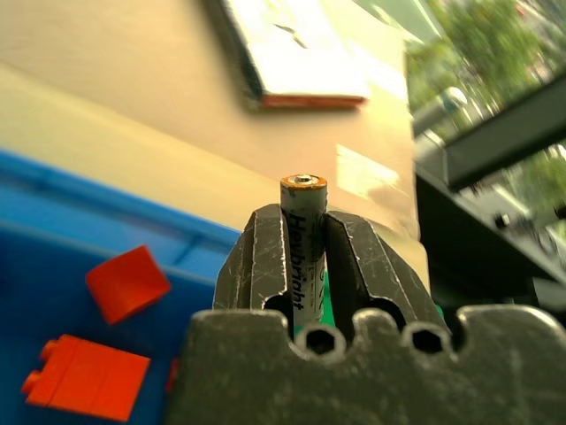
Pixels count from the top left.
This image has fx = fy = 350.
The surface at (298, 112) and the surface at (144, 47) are 15.8 centimetres apart.
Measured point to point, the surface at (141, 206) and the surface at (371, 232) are 14.0 centimetres apart.
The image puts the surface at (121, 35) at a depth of 29.3 centimetres.
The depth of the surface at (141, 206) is 18.7 centimetres.
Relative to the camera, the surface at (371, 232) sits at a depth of 8.4 centimetres.
